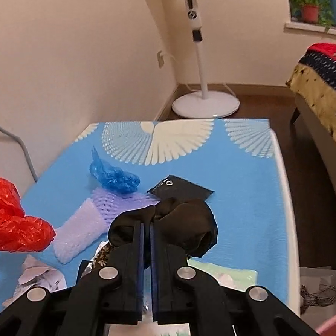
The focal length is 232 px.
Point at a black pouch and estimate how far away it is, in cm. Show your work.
Location: (182, 190)
Endpoints: (153, 187), (208, 189)
Apparent size = √((208 - 153)² + (189 - 187)²) = 55 px
Actual size ≈ 8.7 cm
Depth = focal length · actual size / apparent size = 232 · 8.7 / 55 = 36.7 cm
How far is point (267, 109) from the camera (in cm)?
119.9
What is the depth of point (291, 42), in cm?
104.8
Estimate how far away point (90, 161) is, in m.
0.48
